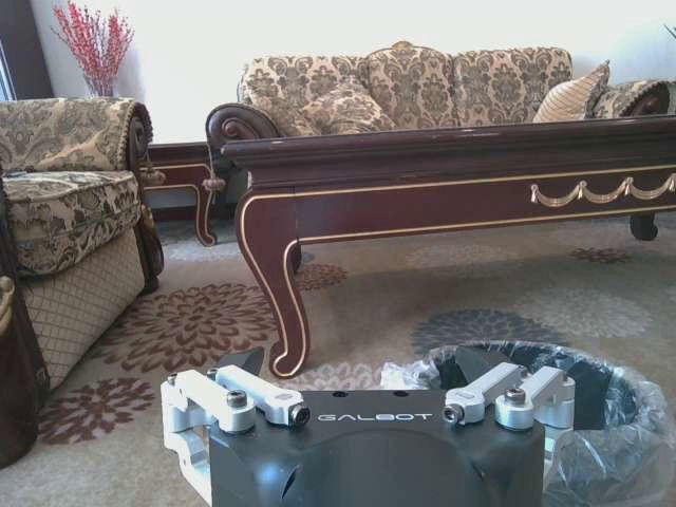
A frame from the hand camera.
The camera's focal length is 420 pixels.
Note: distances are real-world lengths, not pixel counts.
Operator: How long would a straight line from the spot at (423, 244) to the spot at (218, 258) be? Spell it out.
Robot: ninety-three centimetres
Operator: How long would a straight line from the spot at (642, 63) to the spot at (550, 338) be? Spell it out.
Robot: two hundred ninety-two centimetres
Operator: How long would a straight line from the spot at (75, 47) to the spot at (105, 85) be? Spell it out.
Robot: twenty-two centimetres
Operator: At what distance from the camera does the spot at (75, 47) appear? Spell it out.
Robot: two hundred twenty-eight centimetres
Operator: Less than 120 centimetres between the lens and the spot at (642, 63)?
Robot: no
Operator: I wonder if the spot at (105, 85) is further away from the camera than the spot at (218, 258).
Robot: yes
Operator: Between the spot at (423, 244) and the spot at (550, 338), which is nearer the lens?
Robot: the spot at (550, 338)
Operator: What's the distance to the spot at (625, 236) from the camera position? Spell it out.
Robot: one hundred eighty-four centimetres
